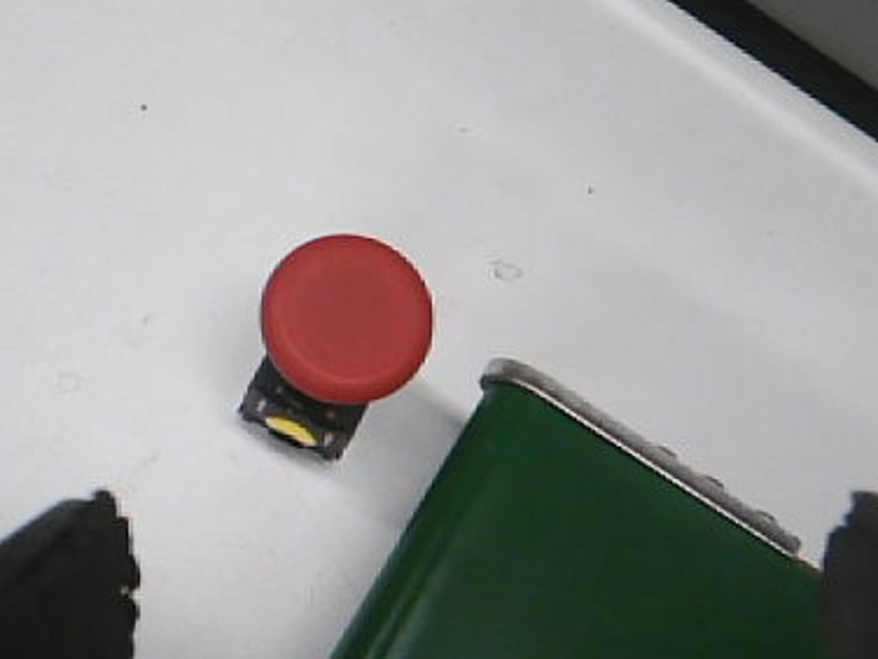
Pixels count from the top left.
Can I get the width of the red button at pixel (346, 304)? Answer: Best guess: 0.036 m.
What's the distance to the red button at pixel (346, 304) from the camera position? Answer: Its depth is about 0.249 m.
